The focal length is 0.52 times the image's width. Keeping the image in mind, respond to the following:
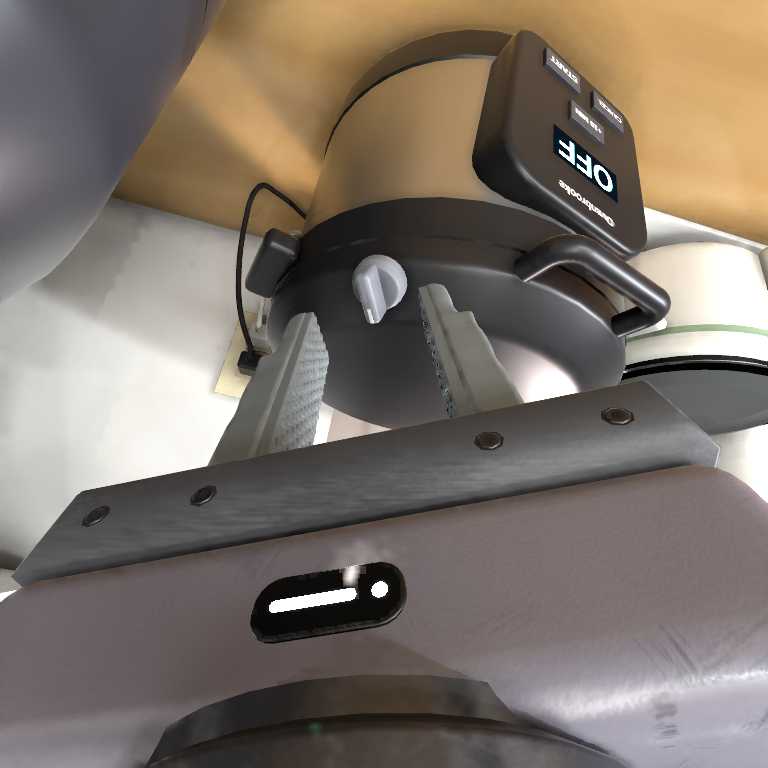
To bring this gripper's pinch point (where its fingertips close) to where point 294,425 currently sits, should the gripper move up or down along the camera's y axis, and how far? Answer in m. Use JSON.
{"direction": "down", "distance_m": 0.038}

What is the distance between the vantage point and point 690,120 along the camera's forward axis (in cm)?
36.0

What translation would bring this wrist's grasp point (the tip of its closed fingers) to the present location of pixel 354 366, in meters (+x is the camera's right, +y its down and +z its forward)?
(-0.016, 0.014, 0.117)

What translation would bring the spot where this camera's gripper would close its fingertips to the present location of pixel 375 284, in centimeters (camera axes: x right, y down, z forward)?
(0.1, -2.5, 3.1)

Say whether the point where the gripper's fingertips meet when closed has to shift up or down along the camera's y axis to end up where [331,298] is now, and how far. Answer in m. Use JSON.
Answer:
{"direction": "up", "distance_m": 0.026}

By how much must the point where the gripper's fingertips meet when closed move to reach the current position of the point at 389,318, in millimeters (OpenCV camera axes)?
(9, -12, 60)

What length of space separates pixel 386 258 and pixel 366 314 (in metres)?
0.031

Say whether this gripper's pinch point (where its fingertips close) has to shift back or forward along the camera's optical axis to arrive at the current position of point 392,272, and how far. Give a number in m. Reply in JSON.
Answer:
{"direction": "forward", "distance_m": 0.033}

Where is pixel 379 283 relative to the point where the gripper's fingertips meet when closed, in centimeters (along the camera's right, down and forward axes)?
(0.3, -2.7, 3.5)

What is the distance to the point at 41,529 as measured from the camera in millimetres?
424

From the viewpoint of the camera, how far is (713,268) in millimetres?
423

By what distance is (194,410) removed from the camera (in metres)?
0.495

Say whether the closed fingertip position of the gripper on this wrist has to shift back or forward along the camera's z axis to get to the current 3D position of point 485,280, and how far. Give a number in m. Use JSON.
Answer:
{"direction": "forward", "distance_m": 0.040}

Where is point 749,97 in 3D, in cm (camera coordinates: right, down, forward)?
(29.6, -23.2, 33.7)

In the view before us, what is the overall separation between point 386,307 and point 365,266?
1.03 inches

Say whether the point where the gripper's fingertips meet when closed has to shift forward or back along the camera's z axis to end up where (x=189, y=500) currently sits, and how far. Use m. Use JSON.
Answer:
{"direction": "back", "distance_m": 0.111}

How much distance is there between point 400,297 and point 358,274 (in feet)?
0.095

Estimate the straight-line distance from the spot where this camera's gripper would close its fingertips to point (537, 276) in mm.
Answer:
97

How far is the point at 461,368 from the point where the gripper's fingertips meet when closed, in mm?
81

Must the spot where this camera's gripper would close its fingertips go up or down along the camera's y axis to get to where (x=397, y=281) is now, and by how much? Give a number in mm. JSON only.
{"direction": "up", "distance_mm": 28}
